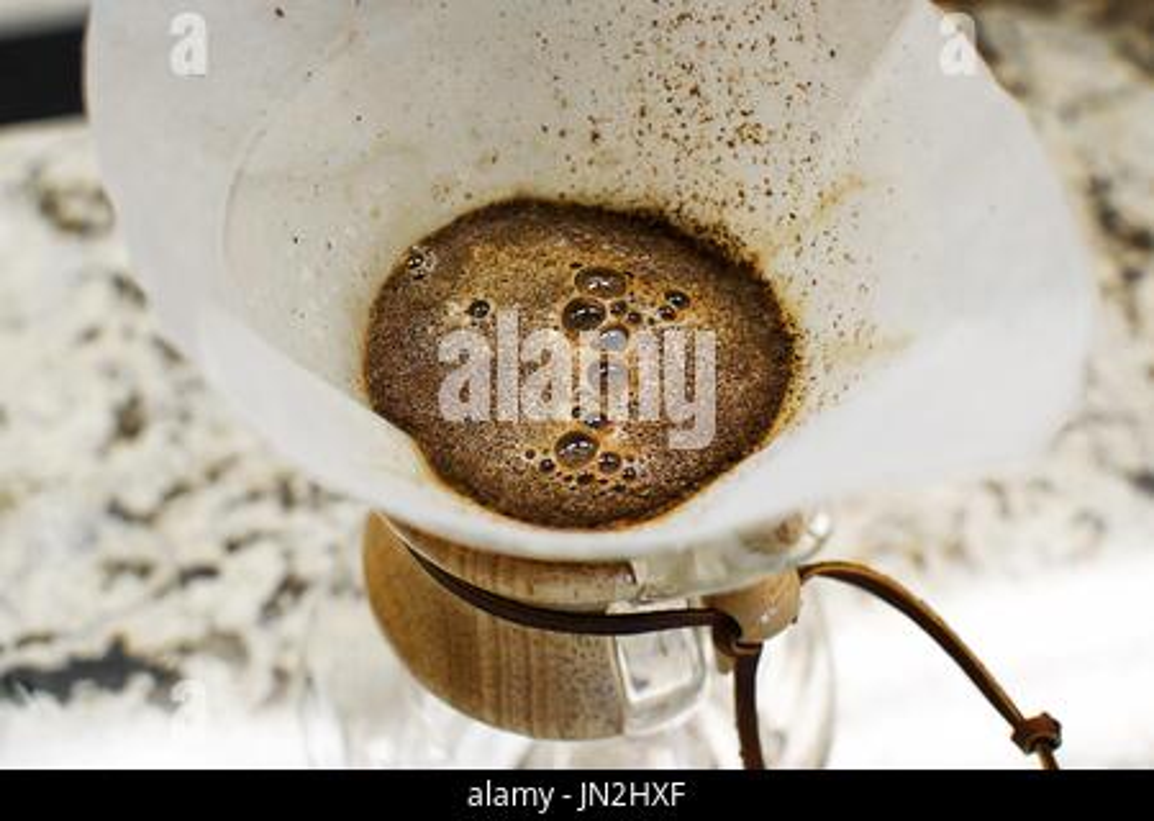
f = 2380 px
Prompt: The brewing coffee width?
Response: around 3 in

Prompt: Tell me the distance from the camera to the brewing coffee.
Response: around 19 in

